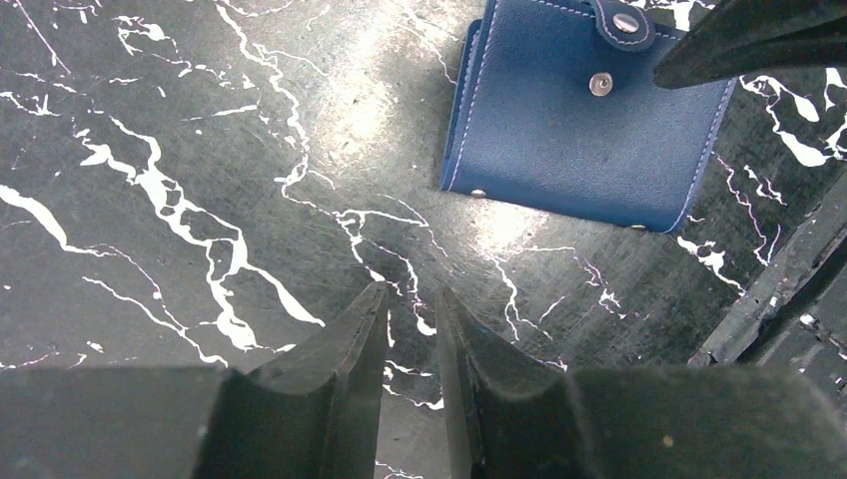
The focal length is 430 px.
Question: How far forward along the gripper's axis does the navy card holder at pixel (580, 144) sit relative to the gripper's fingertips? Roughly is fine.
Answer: Around 0.06 m.

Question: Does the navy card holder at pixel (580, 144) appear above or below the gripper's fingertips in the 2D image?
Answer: Above.

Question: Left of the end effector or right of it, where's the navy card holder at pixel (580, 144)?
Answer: Right.

